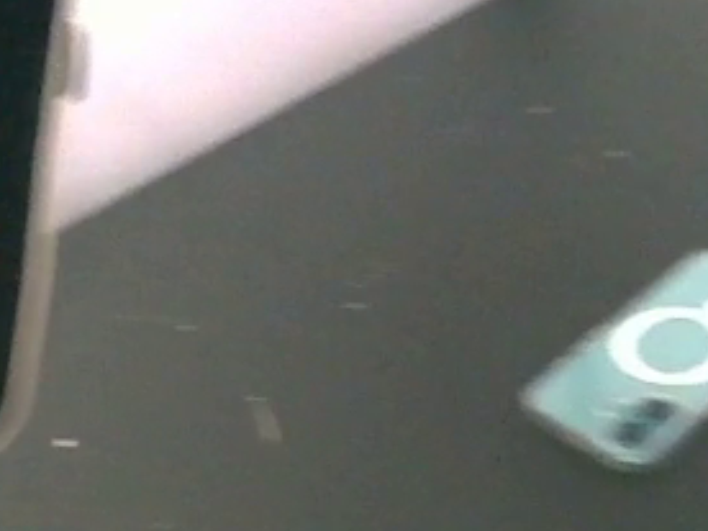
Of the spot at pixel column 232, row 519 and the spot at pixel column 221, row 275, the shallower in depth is the spot at pixel column 232, row 519.
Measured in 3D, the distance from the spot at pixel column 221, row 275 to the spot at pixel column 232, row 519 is 22.1cm.
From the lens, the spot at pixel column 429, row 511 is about 50.1cm away.
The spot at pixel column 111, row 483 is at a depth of 56.7cm.
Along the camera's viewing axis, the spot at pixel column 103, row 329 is 68.8cm out.
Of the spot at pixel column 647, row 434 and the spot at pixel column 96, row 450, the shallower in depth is the spot at pixel column 647, row 434.
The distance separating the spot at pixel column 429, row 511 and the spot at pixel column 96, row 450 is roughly 21.4cm.
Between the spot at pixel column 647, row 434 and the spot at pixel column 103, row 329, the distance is 36.9cm.
